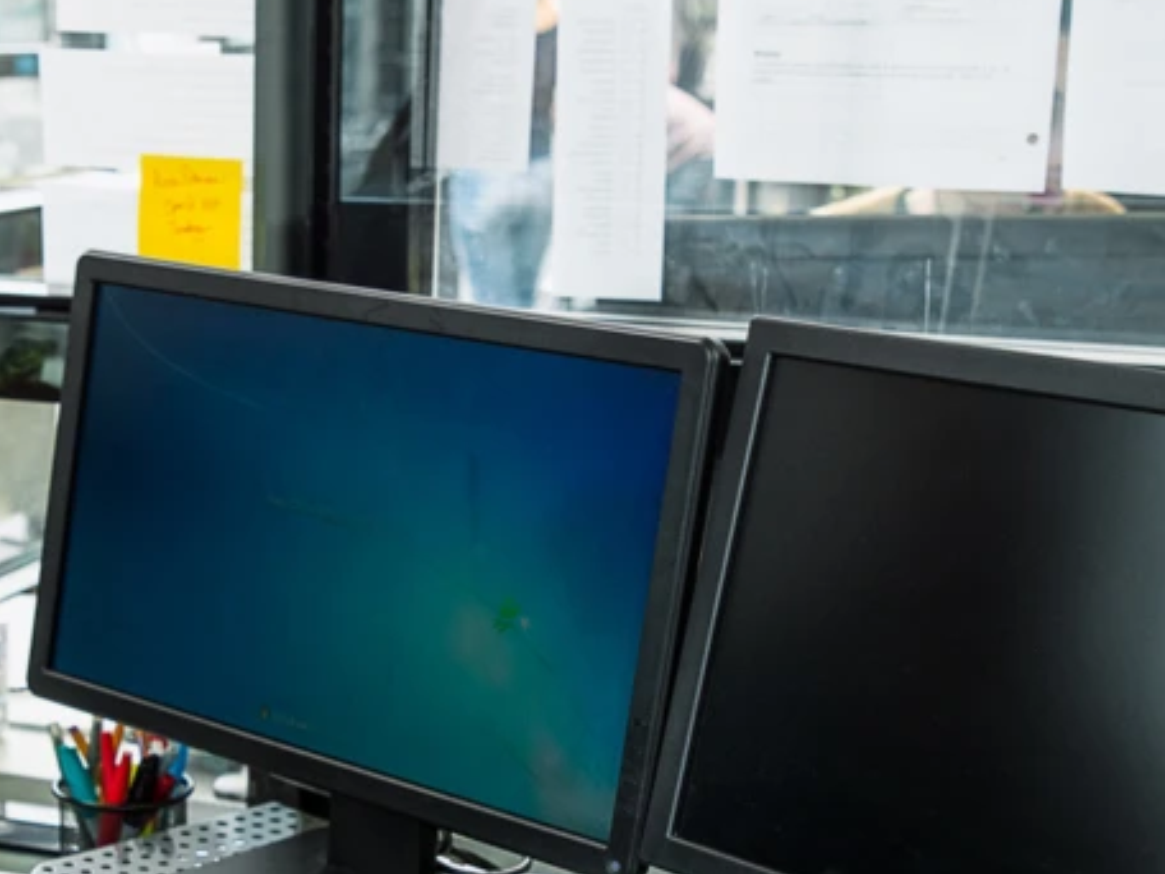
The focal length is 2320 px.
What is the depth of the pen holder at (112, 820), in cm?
166.0
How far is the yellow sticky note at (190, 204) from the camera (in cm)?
178.3
